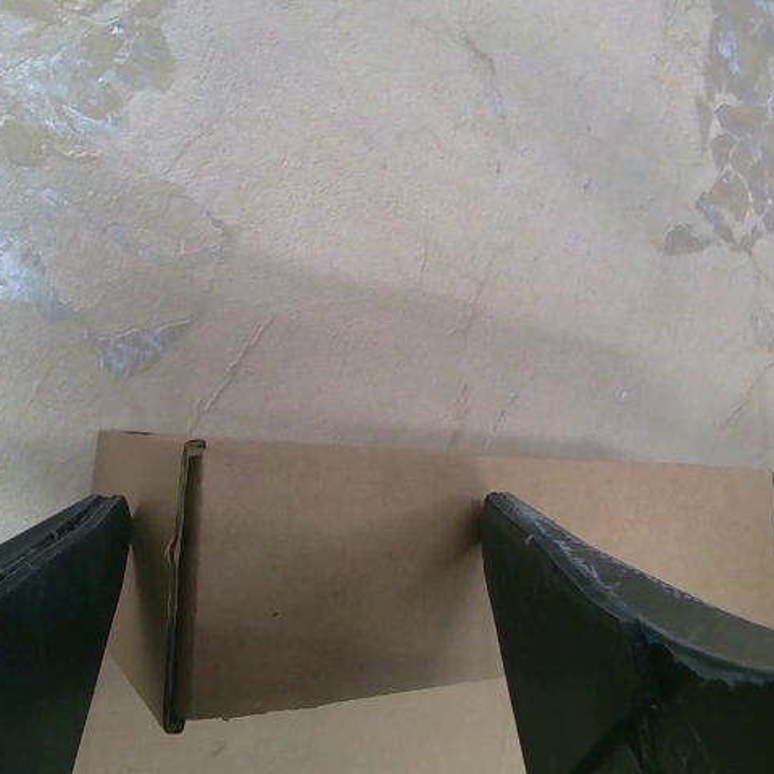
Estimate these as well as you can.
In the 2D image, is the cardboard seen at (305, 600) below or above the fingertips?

below

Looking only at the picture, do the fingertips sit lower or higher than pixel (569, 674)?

higher

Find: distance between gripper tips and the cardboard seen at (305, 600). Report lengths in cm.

2.1 cm

